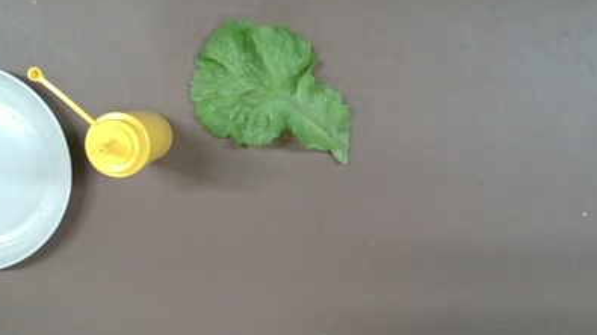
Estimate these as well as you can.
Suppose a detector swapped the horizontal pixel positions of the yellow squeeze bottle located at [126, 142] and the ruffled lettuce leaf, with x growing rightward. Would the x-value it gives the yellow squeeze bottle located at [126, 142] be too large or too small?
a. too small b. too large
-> b.
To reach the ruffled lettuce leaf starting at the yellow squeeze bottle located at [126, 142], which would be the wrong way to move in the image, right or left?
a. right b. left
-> b.
